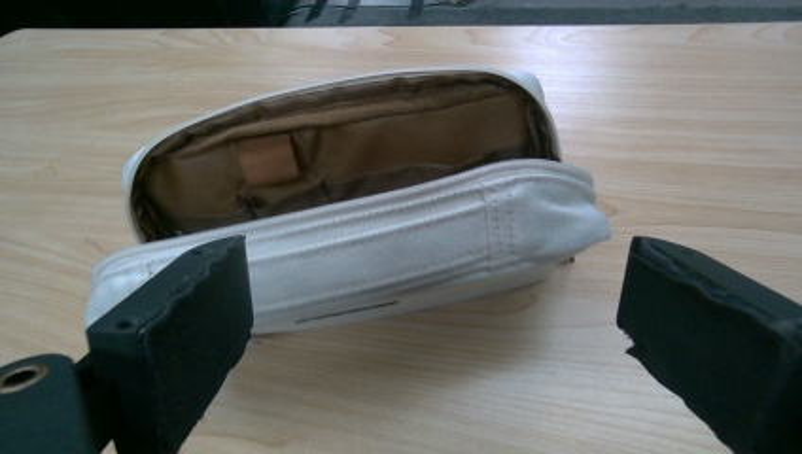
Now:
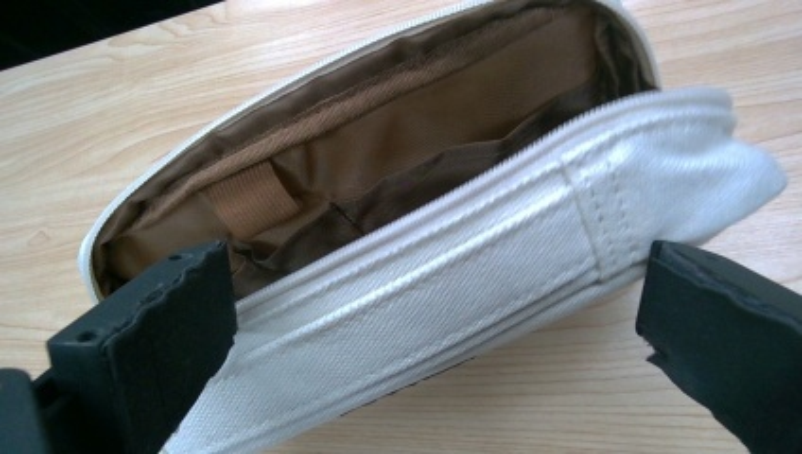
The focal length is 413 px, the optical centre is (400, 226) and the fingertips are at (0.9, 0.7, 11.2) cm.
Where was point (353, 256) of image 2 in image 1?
[336, 211]
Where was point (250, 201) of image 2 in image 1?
[266, 158]
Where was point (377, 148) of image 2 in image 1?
[365, 149]
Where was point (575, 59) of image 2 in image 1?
[512, 126]
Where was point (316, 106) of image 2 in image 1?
[333, 106]
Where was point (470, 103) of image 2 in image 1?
[434, 133]
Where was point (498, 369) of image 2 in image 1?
[415, 348]
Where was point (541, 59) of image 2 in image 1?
[489, 119]
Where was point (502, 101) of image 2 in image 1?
[456, 138]
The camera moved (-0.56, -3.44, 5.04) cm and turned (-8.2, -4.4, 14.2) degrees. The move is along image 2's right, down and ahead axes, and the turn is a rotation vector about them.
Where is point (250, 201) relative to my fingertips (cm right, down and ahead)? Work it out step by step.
Match in image 1: (266, 158)
Lens distortion: small
Without the rotation = (266, 158) rotated by (8.2, 4.4, -14.2) degrees = (277, 130)
Disparity in y = 130 − 201 = -71 px
Pixels from centre = 130 − 226 = -96 px
Depth = (focal length × move down − pixels from centre × move ahead) / disparity = (413 × (-3.44) − (-96) × 5.04) / (-71) = (-1420.72 − (-483.84)) / (-71) = -936.88 / (-71) = 13.2 cm
Right of the camera = (x − centre x) × depth / focal length = (250 − 400) × 13.2 / 413 = -4.8 cm
Down from the camera = (y − centre y) × depth / focal length = (201 − 226) × 13.2 / 413 = -0.8 cm
Offset = (right, down, depth) − fingertips = (-4.8, -0.8, 13.2) − (0.9, 0.7, 11.2) = (-5.7, -1.5, 2.0) cm
Is that point where the fingertips would close? no
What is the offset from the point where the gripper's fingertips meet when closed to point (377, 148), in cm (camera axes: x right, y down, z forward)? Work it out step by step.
Match in image 1: (365, 149)
Lens distortion: small
Without the rotation = (365, 149) rotated by (8.2, 4.4, -14.2) degrees = (370, 94)
Disparity in y = 94 − 148 = -54 px
Pixels from centre = 94 − 226 = -132 px
Depth = (focal length × move down − pixels from centre × move ahead) / disparity = (413 × (-3.44) − (-132) × 5.04) / (-54) = (-1420.72 − (-665.28)) / (-54) = -755.44 / (-54) = 14.0 cm
Right of the camera = (x − centre x) × depth / focal length = (377 − 400) × 14.0 / 413 = -0.8 cm
Down from the camera = (y − centre y) × depth / focal length = (148 − 226) × 14.0 / 413 = -2.6 cm
Offset = (right, down, depth) − fingertips = (-0.8, -2.6, 14.0) − (0.9, 0.7, 11.2) = (-1.7, -3.3, 2.8) cm
Is that point where the fingertips would close? no
